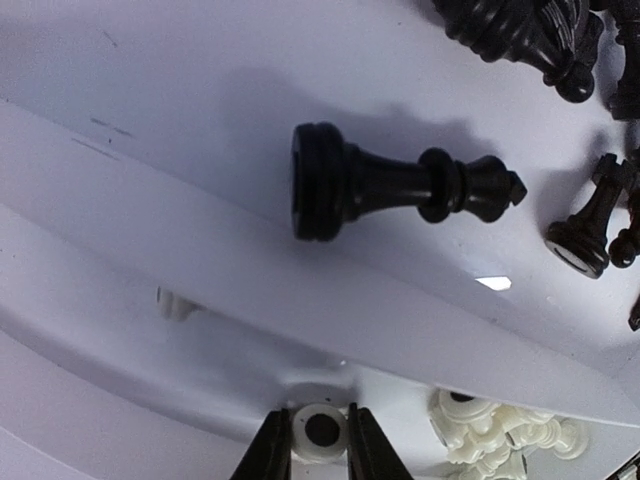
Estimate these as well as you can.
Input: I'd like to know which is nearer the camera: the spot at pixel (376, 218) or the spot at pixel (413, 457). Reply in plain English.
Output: The spot at pixel (376, 218), I think.
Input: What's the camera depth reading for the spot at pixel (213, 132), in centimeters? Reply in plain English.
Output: About 6.0 centimeters from the camera.
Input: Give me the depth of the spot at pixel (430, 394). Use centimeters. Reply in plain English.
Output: Roughly 9.3 centimeters from the viewpoint.
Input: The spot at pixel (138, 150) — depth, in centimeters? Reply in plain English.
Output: Approximately 6.1 centimeters.
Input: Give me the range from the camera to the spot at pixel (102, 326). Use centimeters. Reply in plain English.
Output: Roughly 8.0 centimeters.
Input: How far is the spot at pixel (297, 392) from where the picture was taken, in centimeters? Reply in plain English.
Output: Somewhere near 9.0 centimeters.
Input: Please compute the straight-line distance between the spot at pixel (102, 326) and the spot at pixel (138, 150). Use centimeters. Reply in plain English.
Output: They're about 5.1 centimeters apart.
